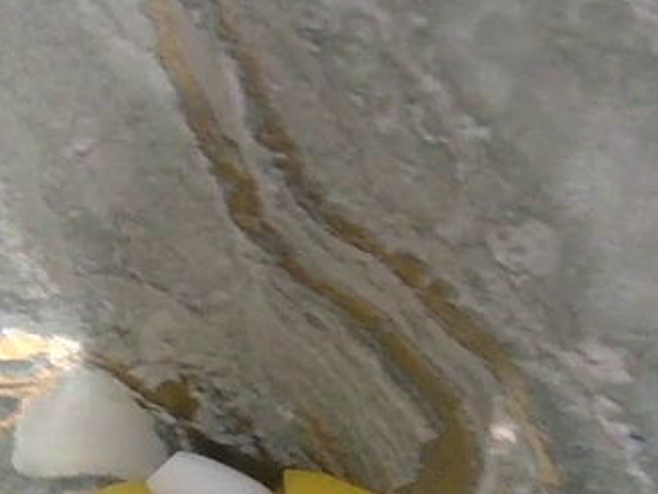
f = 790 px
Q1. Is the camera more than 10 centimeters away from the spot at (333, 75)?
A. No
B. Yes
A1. A.

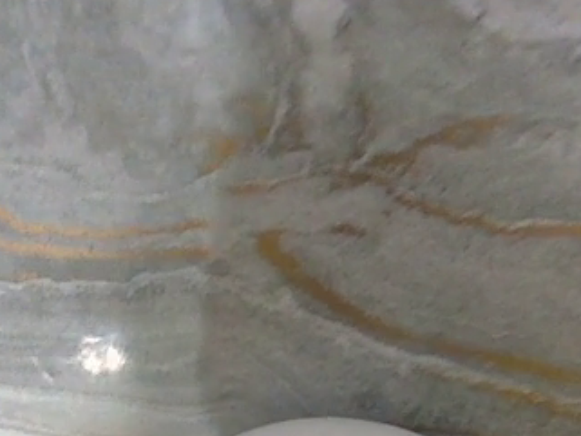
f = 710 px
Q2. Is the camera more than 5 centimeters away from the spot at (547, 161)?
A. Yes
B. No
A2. A.

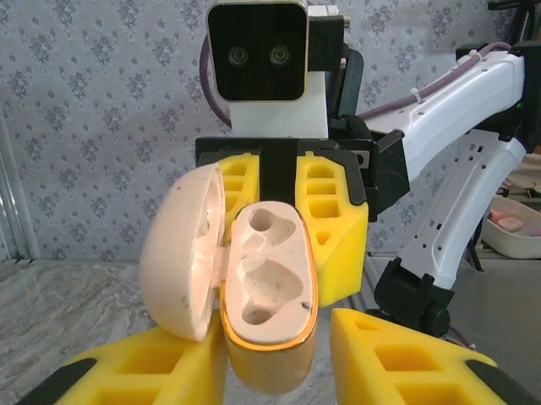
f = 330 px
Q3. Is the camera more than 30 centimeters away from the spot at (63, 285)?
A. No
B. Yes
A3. B.

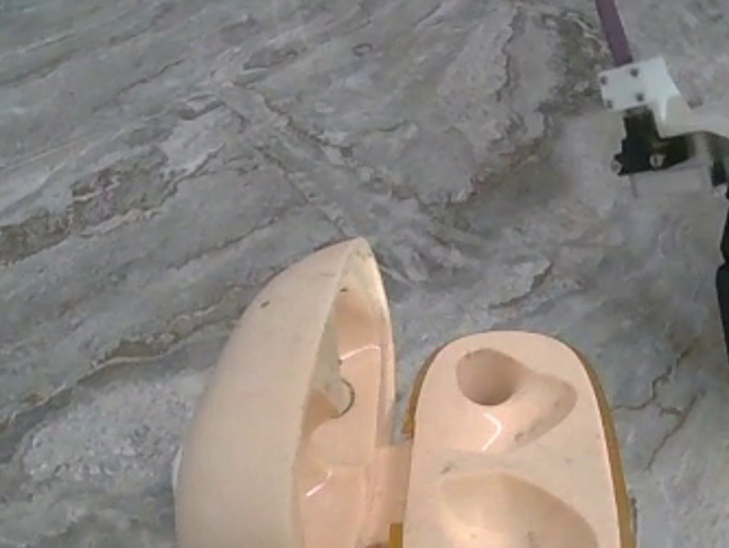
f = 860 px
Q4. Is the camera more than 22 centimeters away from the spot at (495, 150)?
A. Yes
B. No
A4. A.

